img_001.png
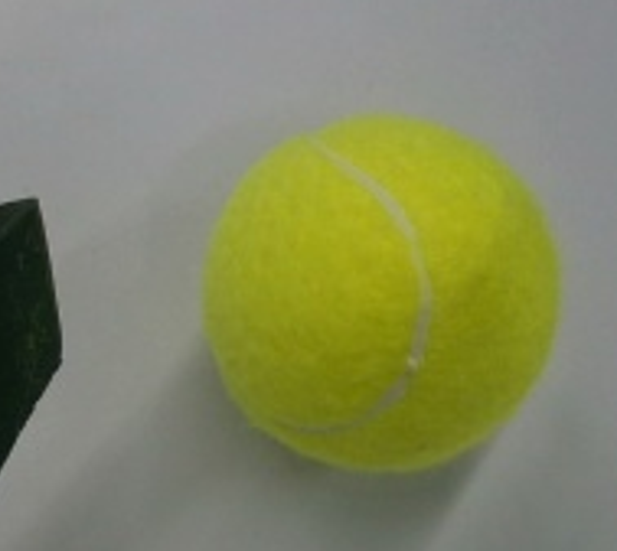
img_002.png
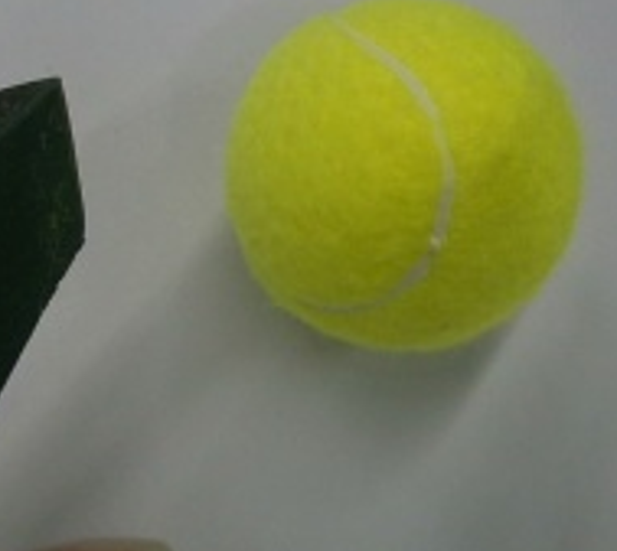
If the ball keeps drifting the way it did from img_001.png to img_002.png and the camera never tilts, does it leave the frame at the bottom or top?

top

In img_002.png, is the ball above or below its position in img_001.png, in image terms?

above

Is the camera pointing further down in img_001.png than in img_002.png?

no

